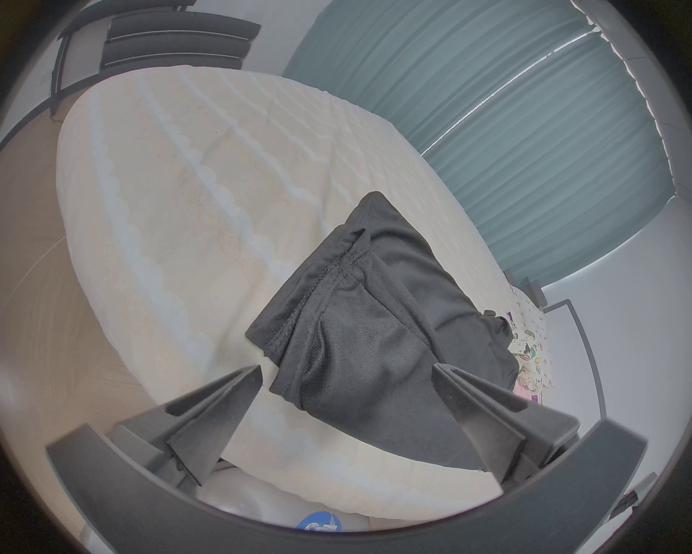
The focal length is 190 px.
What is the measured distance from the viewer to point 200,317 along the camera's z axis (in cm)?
9.3

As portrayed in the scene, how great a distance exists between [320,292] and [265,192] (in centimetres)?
10.7

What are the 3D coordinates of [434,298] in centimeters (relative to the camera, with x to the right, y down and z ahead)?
(12.3, 2.8, 23.9)

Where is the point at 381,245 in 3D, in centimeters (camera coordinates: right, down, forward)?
(4.2, -3.7, 21.3)

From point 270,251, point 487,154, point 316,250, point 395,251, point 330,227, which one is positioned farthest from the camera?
point 487,154

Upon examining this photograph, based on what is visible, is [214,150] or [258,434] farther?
[214,150]

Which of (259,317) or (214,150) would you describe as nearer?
(259,317)

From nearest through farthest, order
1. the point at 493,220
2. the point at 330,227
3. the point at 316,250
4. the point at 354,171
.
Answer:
the point at 316,250
the point at 330,227
the point at 354,171
the point at 493,220

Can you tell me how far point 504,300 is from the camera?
0.718m

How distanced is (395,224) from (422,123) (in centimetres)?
154.8

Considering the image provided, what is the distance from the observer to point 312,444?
0.094 meters

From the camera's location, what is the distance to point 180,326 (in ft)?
0.277

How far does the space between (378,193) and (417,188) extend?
0.299m

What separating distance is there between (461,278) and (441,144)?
1.396 metres

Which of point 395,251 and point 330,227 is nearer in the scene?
point 330,227

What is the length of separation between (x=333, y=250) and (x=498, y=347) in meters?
0.479

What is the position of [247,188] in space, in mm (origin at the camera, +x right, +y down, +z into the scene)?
(-87, -80, 147)

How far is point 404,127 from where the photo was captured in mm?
1229

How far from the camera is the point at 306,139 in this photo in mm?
248

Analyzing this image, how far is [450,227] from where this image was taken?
1.762 feet

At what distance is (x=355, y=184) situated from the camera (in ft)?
0.878

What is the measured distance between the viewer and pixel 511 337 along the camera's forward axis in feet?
1.287
